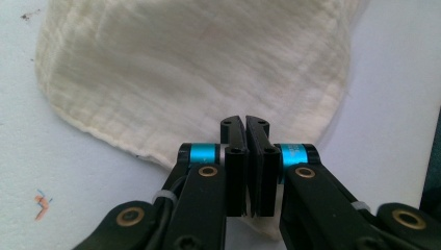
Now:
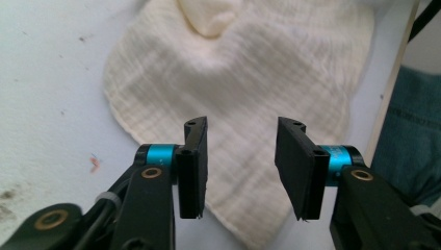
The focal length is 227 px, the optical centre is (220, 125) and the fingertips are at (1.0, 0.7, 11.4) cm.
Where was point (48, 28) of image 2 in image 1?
out of view
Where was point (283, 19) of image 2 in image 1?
out of view
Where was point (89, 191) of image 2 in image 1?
[33, 248]
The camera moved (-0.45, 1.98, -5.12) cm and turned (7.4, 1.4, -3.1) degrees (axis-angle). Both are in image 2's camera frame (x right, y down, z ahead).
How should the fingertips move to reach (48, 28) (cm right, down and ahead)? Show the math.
In image 1: out of view, so can't triangulate
Estimated depth ≈ 22.3 cm
Right of the camera ≈ -17.2 cm
Down from the camera ≈ -9.6 cm
From the fingertips = (right, down, depth) - fingertips = (-17.2, -9.6, 22.3) - (1.0, 0.7, 11.4) = (-18.2, -10.3, 10.9) cm
Between the fingers? no
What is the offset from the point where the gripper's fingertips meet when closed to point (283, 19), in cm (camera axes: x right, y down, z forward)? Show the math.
In image 1: out of view, so can't triangulate
Estimated depth ≈ 23.1 cm
Right of the camera = (x - centre x) · depth / focal length = (283 - 220) · 23.1 / 227 = 6.4 cm
Down from the camera = (y - centre y) · depth / focal length = (19 - 125) · 23.1 / 227 = -10.8 cm
From the fingertips = (right, down, depth) - fingertips = (6.4, -10.8, 23.1) - (1.0, 0.7, 11.4) = (5.4, -11.5, 11.7) cm
Between the fingers? no
